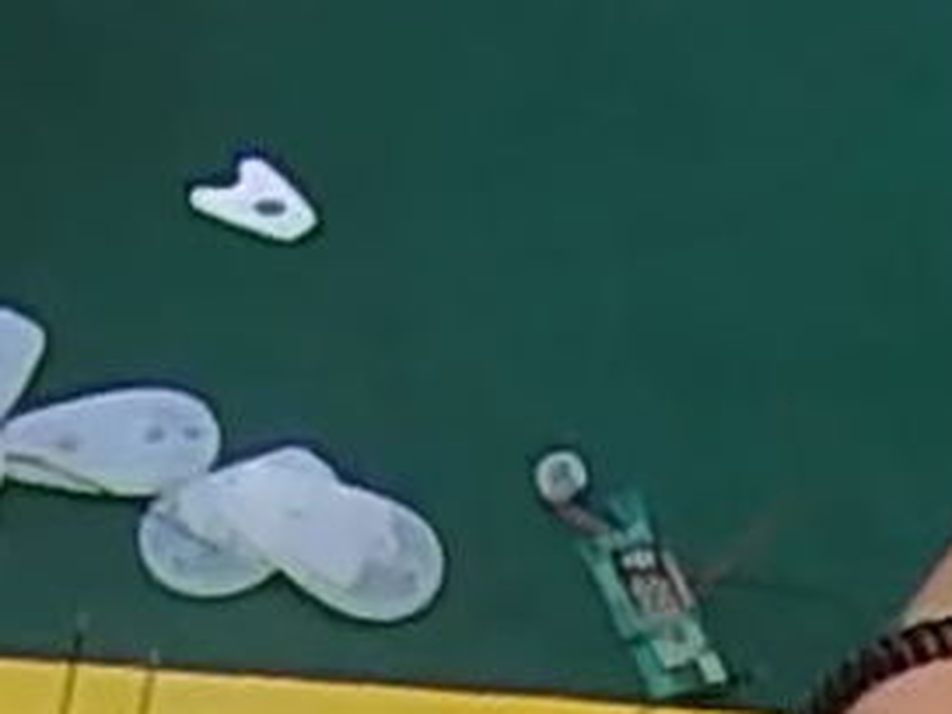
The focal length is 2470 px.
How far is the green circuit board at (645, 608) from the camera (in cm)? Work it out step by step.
Opposite edges: (606, 495), (700, 697)
Actual span ~ 3.5 cm
Span in the image = sqrt((700 - 606)**2 + (697 - 495)**2) = 223 px
Depth = focal length * actual span / span in the image = 2470 * 3.5 / 223 = 38.8 cm
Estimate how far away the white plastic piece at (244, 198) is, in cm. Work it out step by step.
Opposite edges: (191, 187), (312, 234)
Actual span ~ 2.5 cm
Span in the image = sqrt((312 - 191)**2 + (234 - 187)**2) = 130 px
Depth = focal length * actual span / span in the image = 2470 * 2.5 / 130 = 47.5 cm
